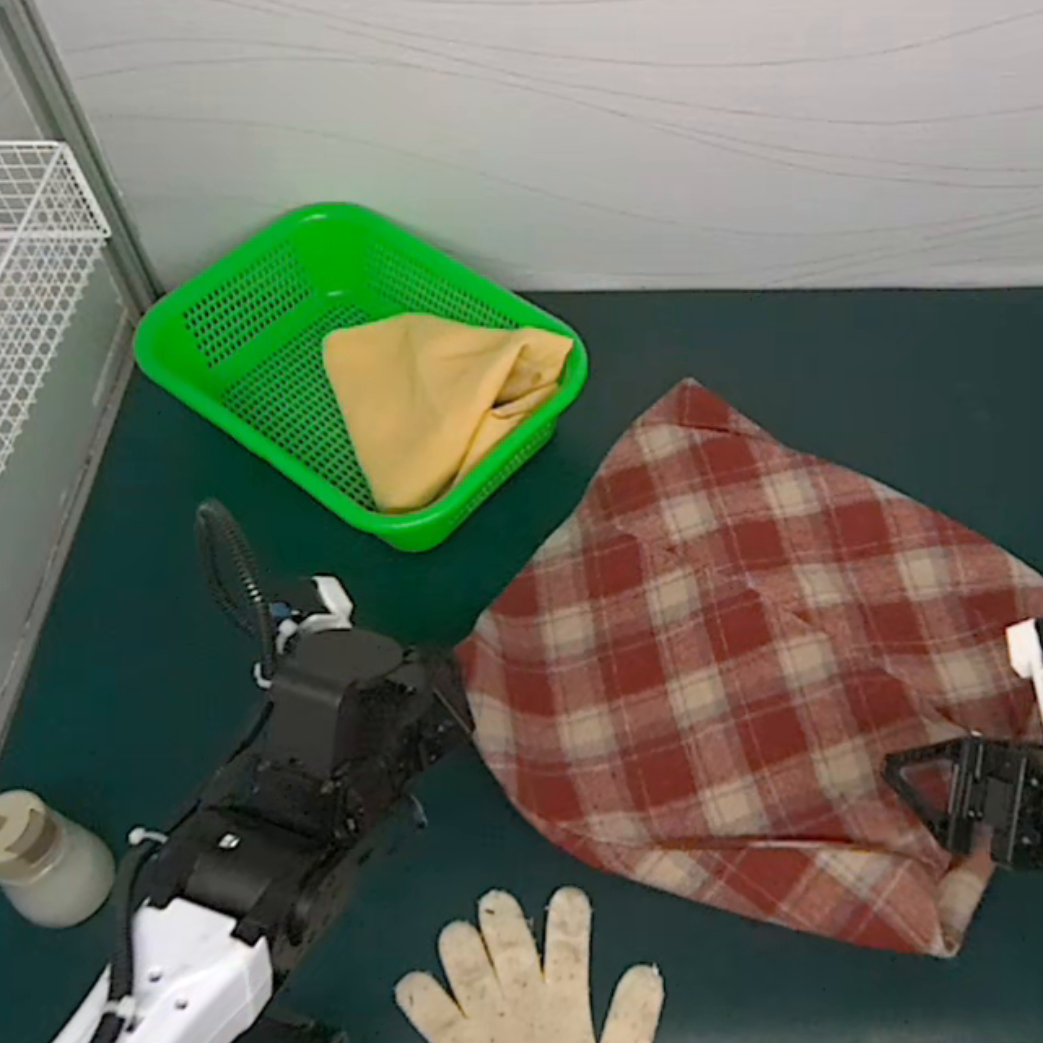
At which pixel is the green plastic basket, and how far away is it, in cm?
(246, 342), 117.6 cm
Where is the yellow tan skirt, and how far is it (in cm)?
(432, 388), 107.5 cm
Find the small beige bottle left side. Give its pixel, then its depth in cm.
(25, 845), 76.4 cm
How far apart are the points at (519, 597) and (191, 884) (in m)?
0.447
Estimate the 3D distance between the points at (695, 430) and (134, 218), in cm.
60.0
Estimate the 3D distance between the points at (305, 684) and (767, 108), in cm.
72.1
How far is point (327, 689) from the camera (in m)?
0.611
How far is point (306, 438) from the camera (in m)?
1.116
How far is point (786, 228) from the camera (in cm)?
122.2
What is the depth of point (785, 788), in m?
0.895
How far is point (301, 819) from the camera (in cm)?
62.0
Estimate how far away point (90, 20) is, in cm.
102.1
